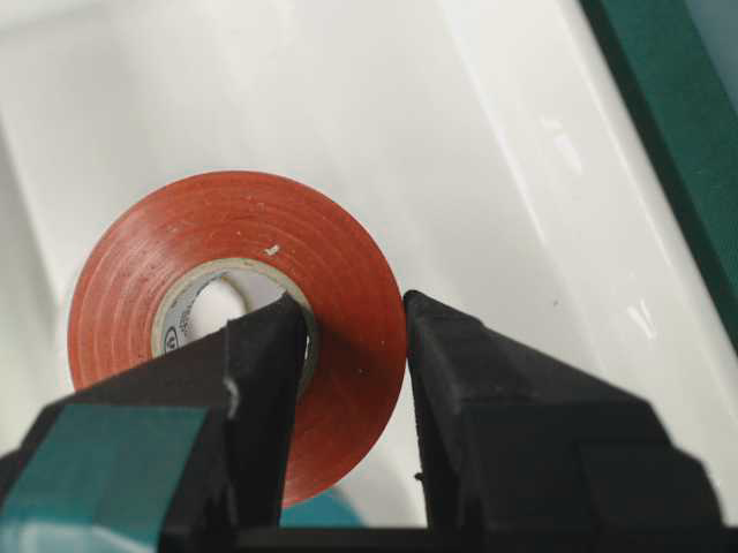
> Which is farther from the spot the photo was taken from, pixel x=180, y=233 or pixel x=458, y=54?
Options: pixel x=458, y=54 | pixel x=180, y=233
pixel x=458, y=54
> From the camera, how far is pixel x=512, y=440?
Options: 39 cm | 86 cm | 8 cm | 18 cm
8 cm
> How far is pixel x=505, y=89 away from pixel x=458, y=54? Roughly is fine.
2 cm
